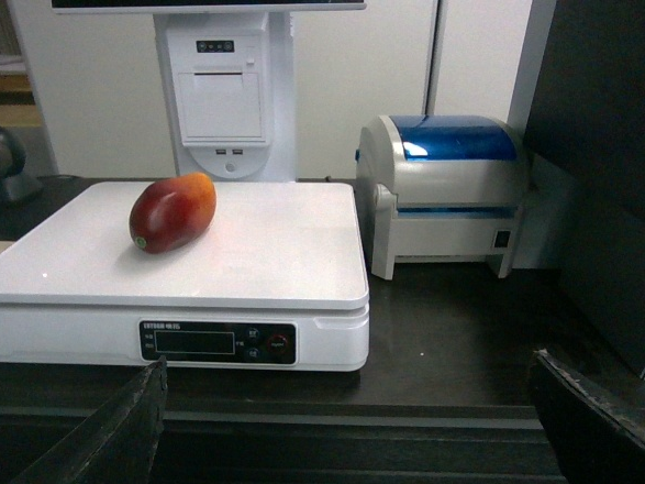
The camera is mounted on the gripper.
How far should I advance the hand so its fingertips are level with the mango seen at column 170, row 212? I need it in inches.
11.7 in forward.
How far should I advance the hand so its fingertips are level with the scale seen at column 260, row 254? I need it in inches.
11.9 in forward.
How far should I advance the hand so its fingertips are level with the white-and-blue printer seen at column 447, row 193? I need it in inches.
15.6 in forward.
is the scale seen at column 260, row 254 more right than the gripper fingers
nope
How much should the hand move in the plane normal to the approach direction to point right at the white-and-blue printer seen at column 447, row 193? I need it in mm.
It's 144 mm right and 97 mm down.
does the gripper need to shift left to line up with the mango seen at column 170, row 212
yep
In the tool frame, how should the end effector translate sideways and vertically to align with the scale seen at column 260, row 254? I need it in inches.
Move 2.1 in left and 5.0 in down.
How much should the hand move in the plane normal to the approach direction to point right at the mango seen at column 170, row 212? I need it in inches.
Go 5.3 in left and 3.2 in down.
